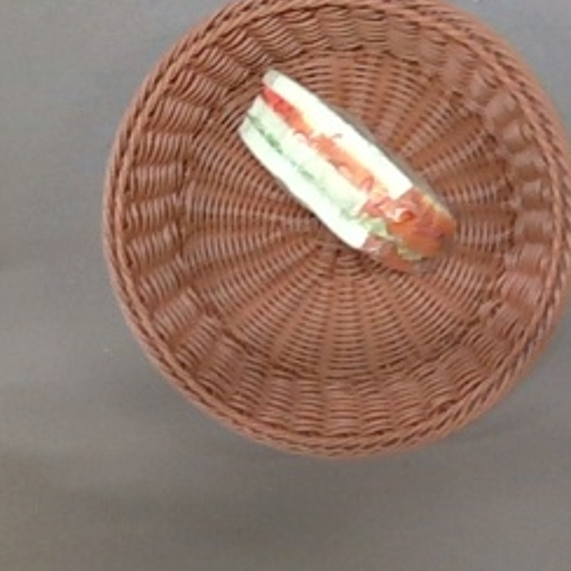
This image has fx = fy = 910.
Query: The round reddish-brown wicker basket seen at (204, 303): how wide? (Unit: mm) Format: JSON
Result: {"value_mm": 290}
Query: How far should the jaws open to grab the sandwich seen at (347, 169)? (Unit: mm) Format: JSON
Result: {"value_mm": 50}
Query: Please tell me the depth of the sandwich seen at (347, 169) as seen from the camera. (Unit: mm) Format: JSON
Result: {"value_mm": 494}
Query: If you measured the sandwich seen at (347, 169) with a tape, what would you get along its longest side? (Unit: mm) Format: JSON
Result: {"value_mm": 139}
